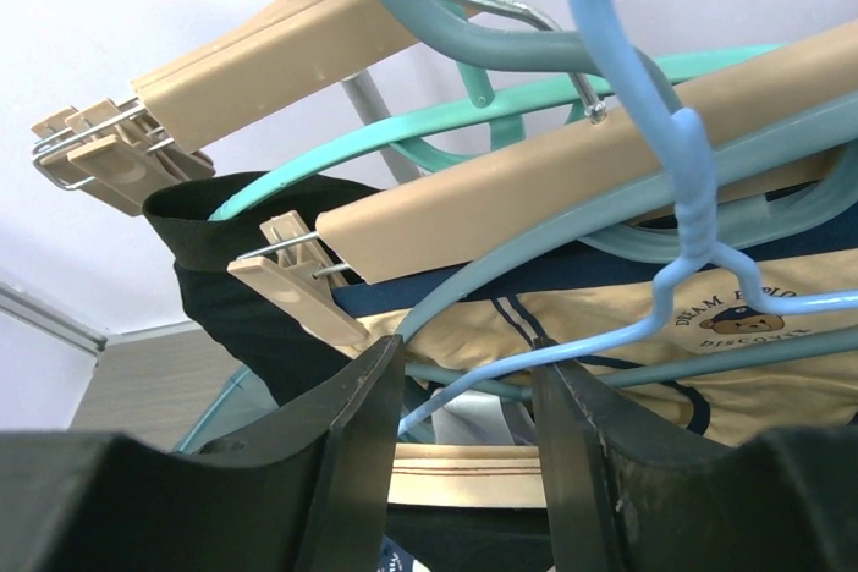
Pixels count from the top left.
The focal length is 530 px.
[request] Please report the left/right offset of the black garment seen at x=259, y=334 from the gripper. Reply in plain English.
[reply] It comes to 98 millimeters to the left.
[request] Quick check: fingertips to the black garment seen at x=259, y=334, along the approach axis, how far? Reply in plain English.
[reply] Approximately 60 millimeters.
